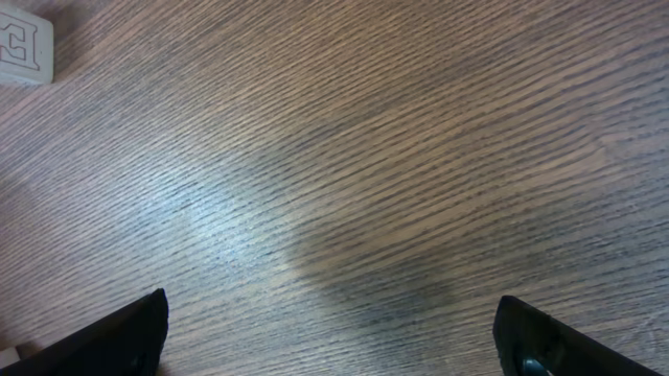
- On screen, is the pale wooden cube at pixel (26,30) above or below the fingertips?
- Above.
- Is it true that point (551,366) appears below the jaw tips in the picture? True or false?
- True.
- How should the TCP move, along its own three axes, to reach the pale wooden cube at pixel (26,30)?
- Left by 142 millimetres, then up by 72 millimetres, then forward by 99 millimetres.
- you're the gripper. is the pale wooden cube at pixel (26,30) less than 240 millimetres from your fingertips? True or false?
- True.
